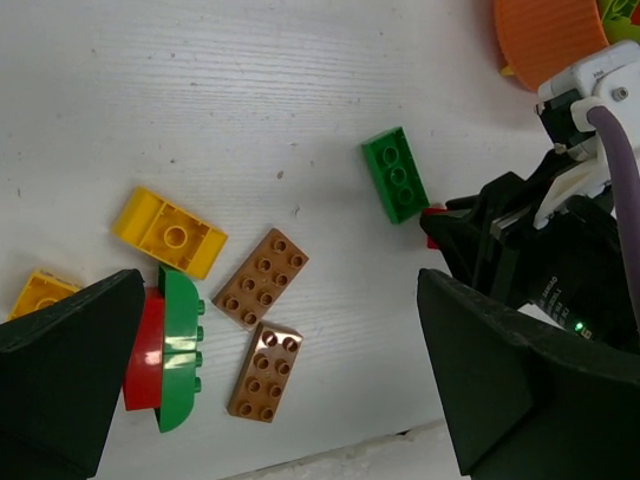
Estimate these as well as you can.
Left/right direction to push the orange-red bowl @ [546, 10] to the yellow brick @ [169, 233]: left.
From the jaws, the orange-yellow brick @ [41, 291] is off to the left as seen in the photo.
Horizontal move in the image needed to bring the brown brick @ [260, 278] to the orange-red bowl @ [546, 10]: right.
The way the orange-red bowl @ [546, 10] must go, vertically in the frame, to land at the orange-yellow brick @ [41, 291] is down.
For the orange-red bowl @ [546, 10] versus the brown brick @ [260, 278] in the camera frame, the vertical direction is up.
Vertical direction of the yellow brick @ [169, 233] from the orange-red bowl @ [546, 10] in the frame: down
